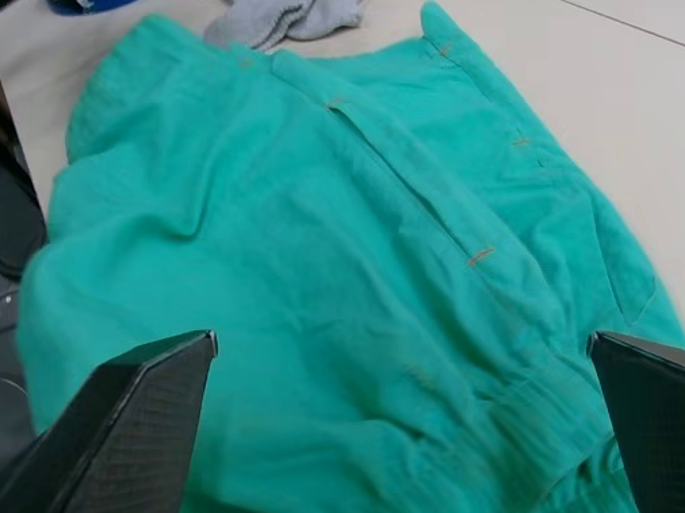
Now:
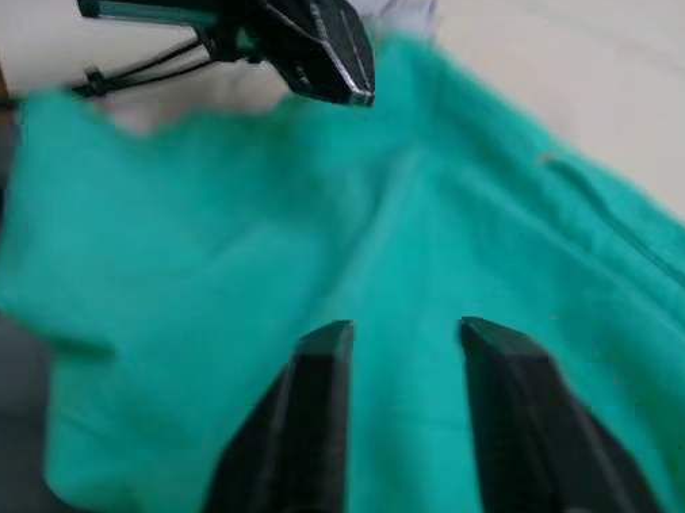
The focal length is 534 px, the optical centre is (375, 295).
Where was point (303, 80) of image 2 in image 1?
moved
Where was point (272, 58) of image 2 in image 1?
moved
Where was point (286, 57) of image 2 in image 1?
moved
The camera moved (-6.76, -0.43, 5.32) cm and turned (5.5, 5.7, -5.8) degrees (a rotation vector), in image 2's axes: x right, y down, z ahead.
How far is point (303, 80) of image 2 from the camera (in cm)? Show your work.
Match in image 1: it moved, so can't triangulate
Depth ≈ 16.9 cm
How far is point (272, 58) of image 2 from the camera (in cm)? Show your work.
Match in image 1: it moved, so can't triangulate
Depth ≈ 17.4 cm
